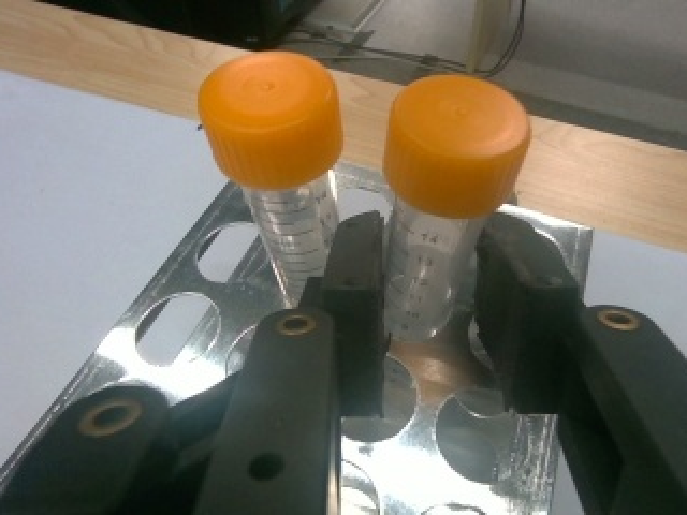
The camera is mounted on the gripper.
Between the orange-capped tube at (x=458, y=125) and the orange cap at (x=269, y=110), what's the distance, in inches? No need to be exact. The distance is about 1 in.
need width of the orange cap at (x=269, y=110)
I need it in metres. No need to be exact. 0.02 m wide.
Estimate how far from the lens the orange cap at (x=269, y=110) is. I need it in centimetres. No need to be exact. That's 7 cm.
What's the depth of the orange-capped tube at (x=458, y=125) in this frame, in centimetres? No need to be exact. 7 cm, roughly.
